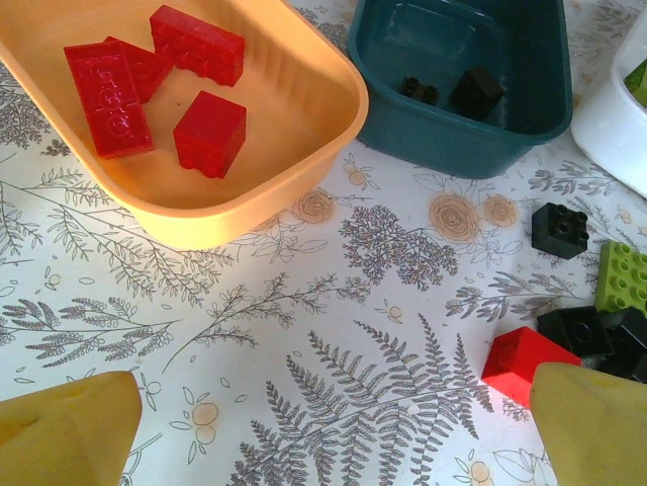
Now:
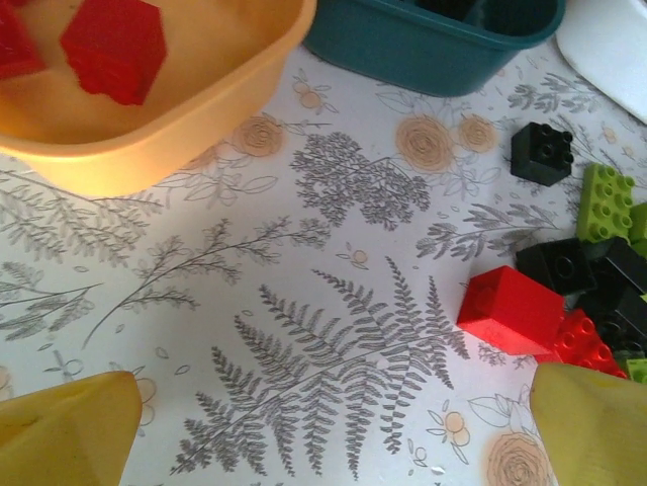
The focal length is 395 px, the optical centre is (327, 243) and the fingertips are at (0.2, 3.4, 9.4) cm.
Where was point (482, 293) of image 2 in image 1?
[505, 351]
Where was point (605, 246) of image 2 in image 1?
[620, 315]
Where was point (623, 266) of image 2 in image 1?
[638, 335]
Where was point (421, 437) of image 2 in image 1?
[448, 483]
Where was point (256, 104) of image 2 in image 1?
[315, 182]
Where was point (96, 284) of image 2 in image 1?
[177, 319]
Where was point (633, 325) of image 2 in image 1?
out of view
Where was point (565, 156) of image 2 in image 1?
[580, 233]
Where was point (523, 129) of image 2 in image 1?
[541, 208]
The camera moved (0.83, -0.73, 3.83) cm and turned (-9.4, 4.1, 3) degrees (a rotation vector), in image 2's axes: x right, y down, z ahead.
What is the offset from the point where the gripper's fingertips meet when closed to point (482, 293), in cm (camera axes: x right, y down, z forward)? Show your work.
Match in image 1: (505, 351)
Lens distortion: small
Corrected for the turn = (505, 351) rotated by (9.4, -4.1, -3) degrees = (471, 274)
Parallax in y = 274 - 293 = -19 px
Pixels from centre = 274 - 243 = 31 px
Depth = (focal length * move down - pixels from centre * move ahead) / parallax = (395 * (-0.73) - 31 * 3.83) / (-19) = (-288.35 - 118.73) / (-19) = -407.08 / (-19) = 21.4 cm
Right of the camera = (x - centre x) * depth / focal length = (482 - 327) * 21.4 / 395 = 8.4 cm
Down from the camera = (y - centre y) * depth / focal length = (293 - 243) * 21.4 / 395 = 2.7 cm
Offset = (right, down, depth) - fingertips = (8.4, 2.7, 21.4) - (0.2, 3.4, 9.4) = (8.2, -0.7, 12.0) cm
Between the fingers? no
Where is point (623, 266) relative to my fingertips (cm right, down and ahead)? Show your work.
Match in image 1: (638, 335)
Lens distortion: small
Corrected for the turn = (638, 335) rotated by (9.4, -4.1, -3) degrees = (591, 251)
Parallax in x = 591 - 623 = -32 px
Pixels from centre = 591 - 327 = 264 px
Depth = (focal length * move right - pixels from centre * move ahead) / parallax = (395 * 0.83 - 264 * 3.83) / (-32) = (327.85 - 1011.12) / (-32) = -683.27 / (-32) = 21.4 cm
Right of the camera: about 16.3 cm
Down from the camera: about 1.3 cm
Offset = (right, down, depth) - fingertips = (16.3, 1.3, 21.4) - (0.2, 3.4, 9.4) = (16.1, -2.1, 12.0) cm
Between the fingers? no
